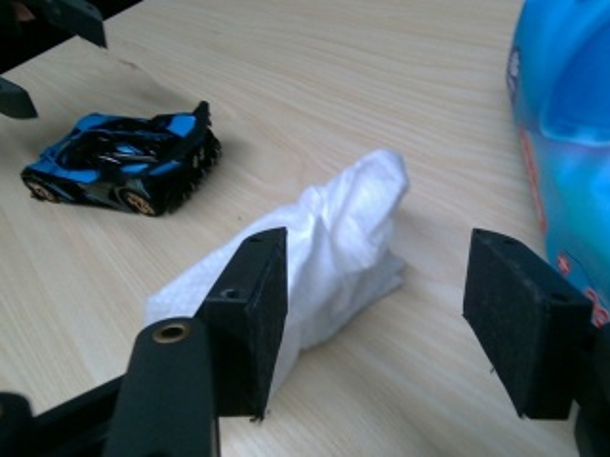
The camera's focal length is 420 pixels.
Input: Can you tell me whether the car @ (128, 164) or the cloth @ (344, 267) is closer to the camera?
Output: the cloth
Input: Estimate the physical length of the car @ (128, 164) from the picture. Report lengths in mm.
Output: about 126 mm
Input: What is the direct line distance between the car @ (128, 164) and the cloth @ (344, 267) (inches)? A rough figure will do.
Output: about 6 in
